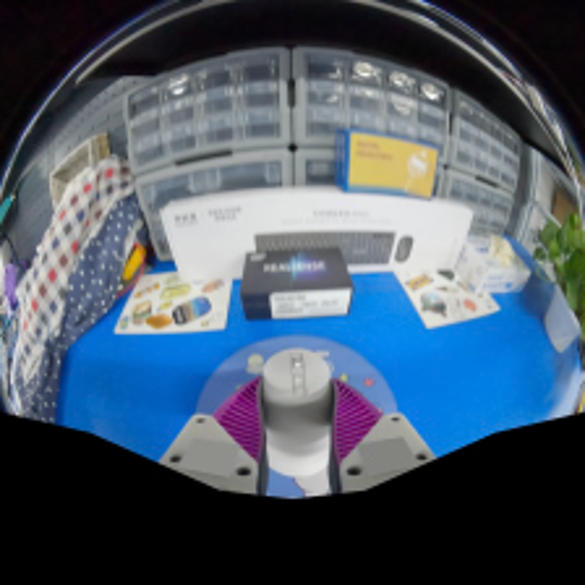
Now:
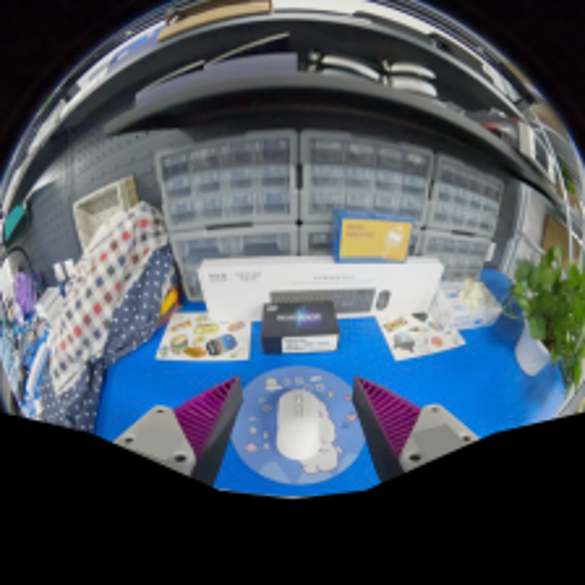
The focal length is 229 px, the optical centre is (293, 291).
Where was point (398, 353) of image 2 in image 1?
[428, 318]
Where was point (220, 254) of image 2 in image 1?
[192, 193]
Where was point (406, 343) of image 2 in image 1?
[436, 305]
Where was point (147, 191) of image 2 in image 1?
[120, 146]
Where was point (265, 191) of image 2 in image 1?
[248, 111]
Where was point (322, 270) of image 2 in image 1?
[325, 202]
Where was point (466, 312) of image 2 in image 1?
[499, 270]
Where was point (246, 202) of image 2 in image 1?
[224, 124]
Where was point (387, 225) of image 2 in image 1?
[409, 148]
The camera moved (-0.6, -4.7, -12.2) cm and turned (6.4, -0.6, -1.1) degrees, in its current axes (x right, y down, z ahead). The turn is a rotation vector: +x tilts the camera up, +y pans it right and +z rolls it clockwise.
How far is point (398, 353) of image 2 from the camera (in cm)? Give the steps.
Same point in image 1: (428, 318)
Lens distortion: too large to triangulate
Depth by eye ≈ 41.4 cm
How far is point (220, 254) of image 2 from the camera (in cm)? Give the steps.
Same point in image 1: (192, 193)
Lens distortion: too large to triangulate
Depth by eye ≈ 47.5 cm
